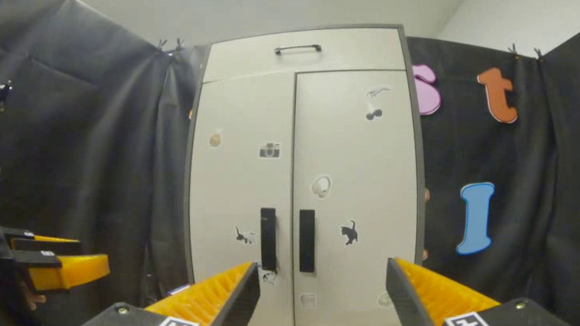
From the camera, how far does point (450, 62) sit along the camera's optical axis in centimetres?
82.4

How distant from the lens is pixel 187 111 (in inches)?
37.49

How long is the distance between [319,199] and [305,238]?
0.306 ft

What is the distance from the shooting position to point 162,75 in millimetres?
981

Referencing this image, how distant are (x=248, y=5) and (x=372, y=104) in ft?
6.51

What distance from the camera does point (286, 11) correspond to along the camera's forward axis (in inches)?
74.26

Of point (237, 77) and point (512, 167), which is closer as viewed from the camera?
point (237, 77)

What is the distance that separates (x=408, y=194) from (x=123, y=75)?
1.07 meters

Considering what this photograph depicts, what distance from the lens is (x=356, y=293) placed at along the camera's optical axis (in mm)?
442

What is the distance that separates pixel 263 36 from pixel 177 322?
2.341ft

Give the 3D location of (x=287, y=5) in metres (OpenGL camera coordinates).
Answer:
(-0.066, 1.542, -1.800)

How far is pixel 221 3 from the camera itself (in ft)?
5.67

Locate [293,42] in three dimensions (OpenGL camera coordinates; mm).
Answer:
(2, 354, -590)

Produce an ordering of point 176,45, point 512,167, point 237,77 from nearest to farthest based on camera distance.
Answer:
point 237,77 < point 512,167 < point 176,45

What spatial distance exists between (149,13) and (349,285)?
2.65 metres

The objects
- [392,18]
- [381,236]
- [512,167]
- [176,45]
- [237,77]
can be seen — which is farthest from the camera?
[392,18]

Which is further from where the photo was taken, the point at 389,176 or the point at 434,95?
the point at 434,95

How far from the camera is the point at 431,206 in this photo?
0.79m

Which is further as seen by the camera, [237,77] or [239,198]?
[237,77]

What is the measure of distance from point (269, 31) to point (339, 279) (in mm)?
727

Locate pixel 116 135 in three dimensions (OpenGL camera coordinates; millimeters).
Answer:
(-644, 108, -773)

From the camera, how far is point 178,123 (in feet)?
3.10

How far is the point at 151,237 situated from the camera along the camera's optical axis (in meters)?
0.89
